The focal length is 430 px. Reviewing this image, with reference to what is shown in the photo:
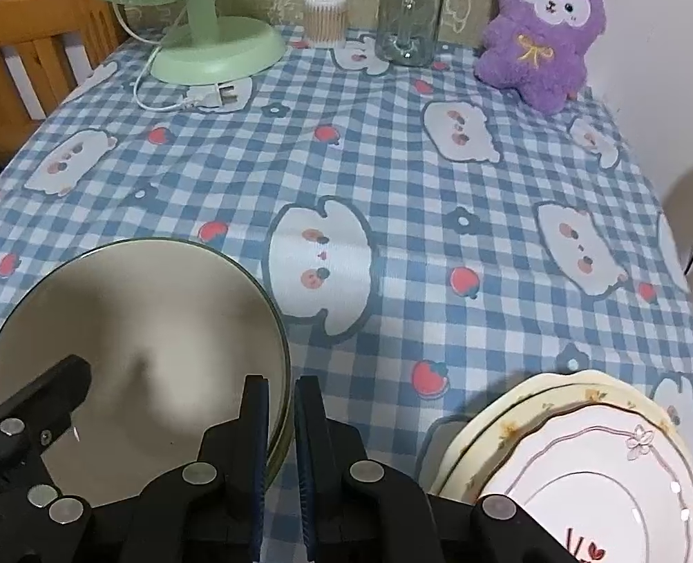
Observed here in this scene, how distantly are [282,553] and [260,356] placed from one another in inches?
5.05

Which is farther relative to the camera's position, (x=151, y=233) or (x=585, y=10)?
(x=585, y=10)

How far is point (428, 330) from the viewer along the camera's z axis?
0.275 meters

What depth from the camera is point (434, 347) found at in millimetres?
269

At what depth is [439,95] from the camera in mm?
441

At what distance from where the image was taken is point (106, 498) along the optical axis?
130mm

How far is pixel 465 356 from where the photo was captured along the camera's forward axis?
0.875 ft

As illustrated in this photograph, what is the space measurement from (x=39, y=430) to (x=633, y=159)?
1.892 feet

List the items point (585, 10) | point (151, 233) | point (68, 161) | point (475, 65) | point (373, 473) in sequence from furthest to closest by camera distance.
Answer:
point (475, 65), point (585, 10), point (68, 161), point (151, 233), point (373, 473)

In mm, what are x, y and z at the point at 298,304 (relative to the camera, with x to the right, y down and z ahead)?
(-31, 15, 277)

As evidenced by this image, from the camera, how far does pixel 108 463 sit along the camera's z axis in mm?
144

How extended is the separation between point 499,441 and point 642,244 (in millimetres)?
290

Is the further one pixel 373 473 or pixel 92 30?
pixel 92 30

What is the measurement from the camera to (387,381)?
0.832 feet

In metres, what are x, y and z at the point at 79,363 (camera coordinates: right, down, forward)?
(-0.090, 0.029, 0.123)

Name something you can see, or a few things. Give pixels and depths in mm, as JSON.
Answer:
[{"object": "wide beige bowl", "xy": [171, 305], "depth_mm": 163}]

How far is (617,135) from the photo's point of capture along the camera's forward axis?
45.1cm

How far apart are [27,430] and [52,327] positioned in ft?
0.249
